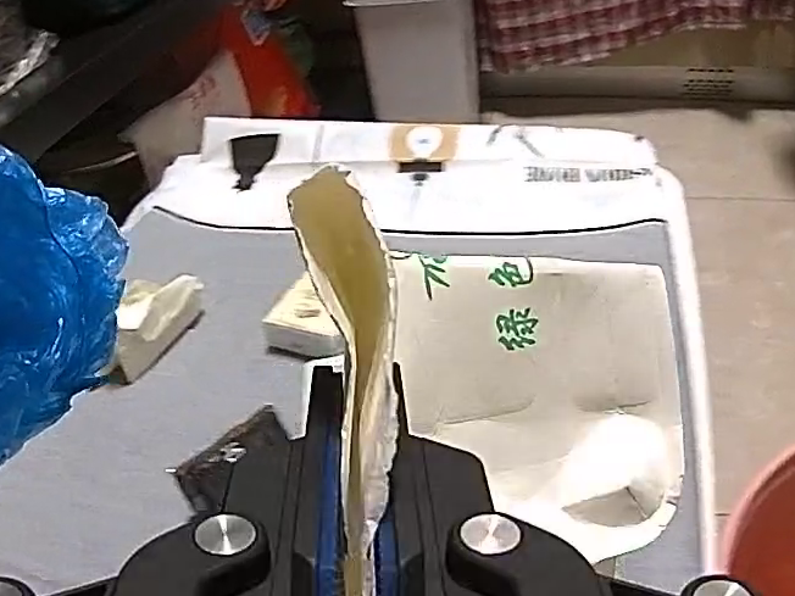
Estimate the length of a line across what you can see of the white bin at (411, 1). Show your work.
Actual size: about 18.5 cm
Edges: (360, 38), (474, 35)
Apparent size = sqrt((474 - 360)^2 + (38 - 35)^2) = 114 px
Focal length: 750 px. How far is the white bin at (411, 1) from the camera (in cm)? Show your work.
Depth = focal length * actual size / apparent size = 750 * 18.5 / 114 = 121.7 cm
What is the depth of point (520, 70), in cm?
133.5
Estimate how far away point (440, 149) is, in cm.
64.5
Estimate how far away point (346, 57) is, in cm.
139.4
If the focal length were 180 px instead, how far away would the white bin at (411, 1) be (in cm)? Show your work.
Depth = focal length * actual size / apparent size = 180 * 18.5 / 114 = 29.2 cm
